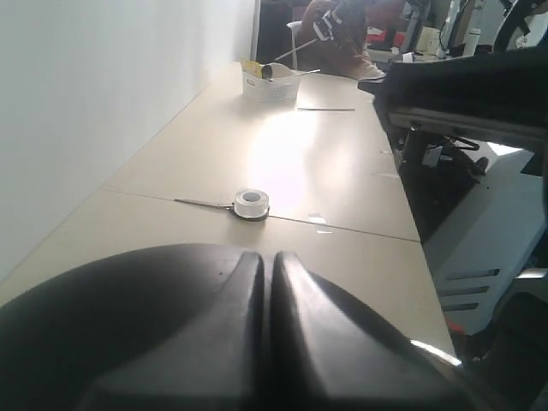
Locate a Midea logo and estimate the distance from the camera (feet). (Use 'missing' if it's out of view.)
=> missing
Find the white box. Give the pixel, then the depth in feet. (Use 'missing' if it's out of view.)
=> x=268, y=85, 4.7 ft
